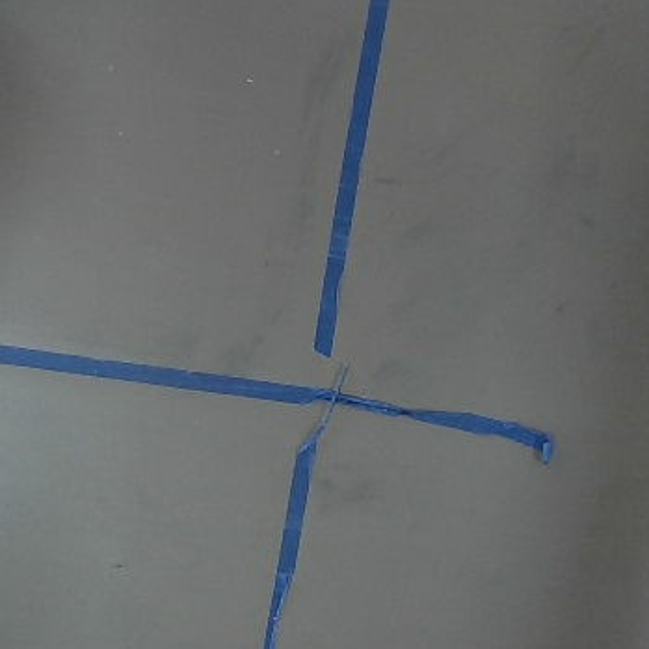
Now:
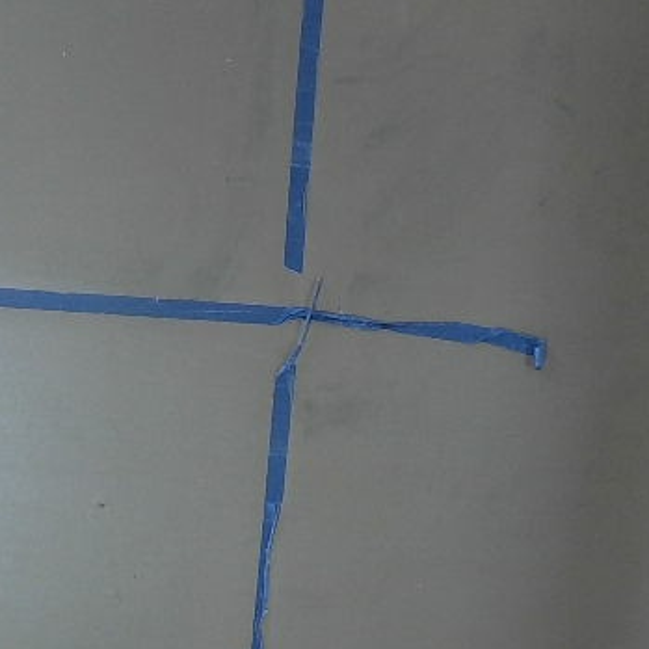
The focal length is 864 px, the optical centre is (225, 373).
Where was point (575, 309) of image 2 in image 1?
[583, 410]
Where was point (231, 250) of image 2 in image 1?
[264, 330]
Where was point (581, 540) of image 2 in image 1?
[572, 626]
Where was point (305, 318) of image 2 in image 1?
[330, 400]
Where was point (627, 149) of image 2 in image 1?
[642, 265]
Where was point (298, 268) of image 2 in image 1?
[327, 352]
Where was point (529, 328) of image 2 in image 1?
[539, 424]
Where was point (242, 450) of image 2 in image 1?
[259, 522]
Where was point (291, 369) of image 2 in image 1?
[312, 447]
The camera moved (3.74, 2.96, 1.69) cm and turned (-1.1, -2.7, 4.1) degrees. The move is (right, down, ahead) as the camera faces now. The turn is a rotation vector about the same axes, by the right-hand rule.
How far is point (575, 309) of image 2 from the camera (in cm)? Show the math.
In image 1: (583, 410)
Lens distortion: small
With the camera's turn undone = (583, 410) rotated by (1.1, 2.7, -4.1) degrees = (633, 366)
Shift in x = 633 - 575 = 58 px
Pixels from centre = 633 - 225 = 408 px
Depth = (focal length * move right - pixels from centre * move ahead) / shift = (864 * 3.74 - 408 * 1.69) / 58 = (3231.36 - 689.52) / 58 = 2541.84 / 58 = 43.8 cm
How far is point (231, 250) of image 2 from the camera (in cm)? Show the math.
In image 1: (264, 330)
Lens distortion: small
With the camera's turn undone = (264, 330) rotated by (1.1, 2.7, -4.1) degrees = (301, 309)
Shift in x = 301 - 231 = 70 px
Pixels from centre = 301 - 225 = 76 px
Depth = (focal length * move right - pixels from centre * move ahead) / shift = (864 * 3.74 - 76 * 1.69) / 70 = (3231.36 - 128.44) / 70 = 3102.92 / 70 = 44.3 cm
